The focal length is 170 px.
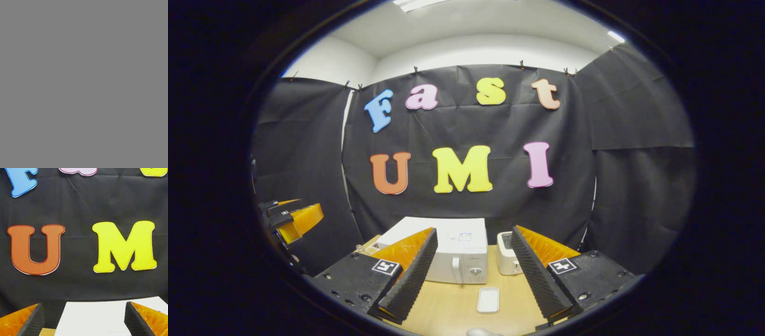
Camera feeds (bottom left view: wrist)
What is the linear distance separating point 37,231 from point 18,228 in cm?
10.2

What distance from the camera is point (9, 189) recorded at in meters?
0.792

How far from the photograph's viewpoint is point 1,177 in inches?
30.80

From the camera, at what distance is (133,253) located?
0.822 m

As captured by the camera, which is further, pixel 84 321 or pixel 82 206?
pixel 82 206

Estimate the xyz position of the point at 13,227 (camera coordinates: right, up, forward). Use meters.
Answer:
(-0.358, 0.132, 0.796)

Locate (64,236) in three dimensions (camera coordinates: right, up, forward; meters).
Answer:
(-0.095, 0.086, 0.809)

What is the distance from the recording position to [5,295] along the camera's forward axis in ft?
2.667

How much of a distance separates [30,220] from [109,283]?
1.762 ft

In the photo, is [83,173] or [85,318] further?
[83,173]

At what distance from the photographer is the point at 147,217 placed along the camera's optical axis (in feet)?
2.649

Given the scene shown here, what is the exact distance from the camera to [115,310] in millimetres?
542

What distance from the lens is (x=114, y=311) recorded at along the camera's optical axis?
1.755 feet

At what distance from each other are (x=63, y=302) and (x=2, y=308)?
352 millimetres

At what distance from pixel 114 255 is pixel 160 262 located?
10.00 inches

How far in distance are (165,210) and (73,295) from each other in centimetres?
69.2

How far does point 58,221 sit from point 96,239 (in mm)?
210

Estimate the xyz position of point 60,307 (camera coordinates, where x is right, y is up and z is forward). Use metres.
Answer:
(-0.119, -0.325, 0.826)

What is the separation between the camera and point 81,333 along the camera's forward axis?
41.0 centimetres

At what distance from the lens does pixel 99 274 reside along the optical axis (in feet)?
2.711
